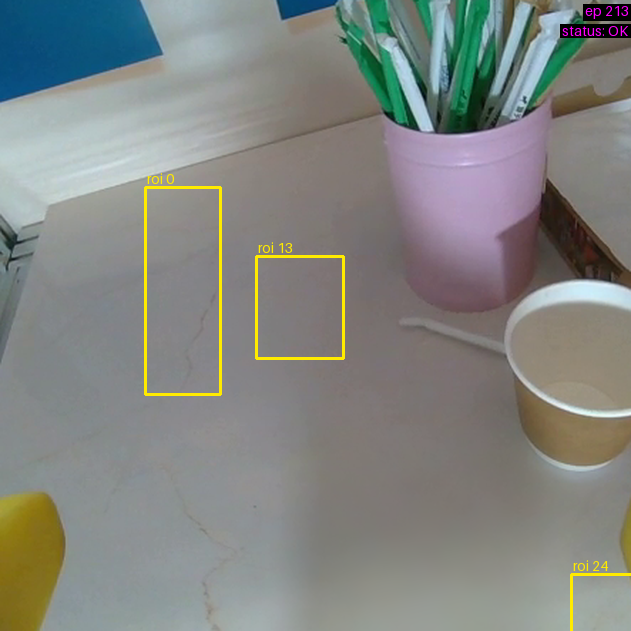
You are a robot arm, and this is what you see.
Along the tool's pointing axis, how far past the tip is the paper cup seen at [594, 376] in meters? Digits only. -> 0.242
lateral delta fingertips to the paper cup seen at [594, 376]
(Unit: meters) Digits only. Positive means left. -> -0.168
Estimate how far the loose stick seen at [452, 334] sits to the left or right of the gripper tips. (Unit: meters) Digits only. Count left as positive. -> -0.087
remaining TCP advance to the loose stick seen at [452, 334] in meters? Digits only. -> 0.304
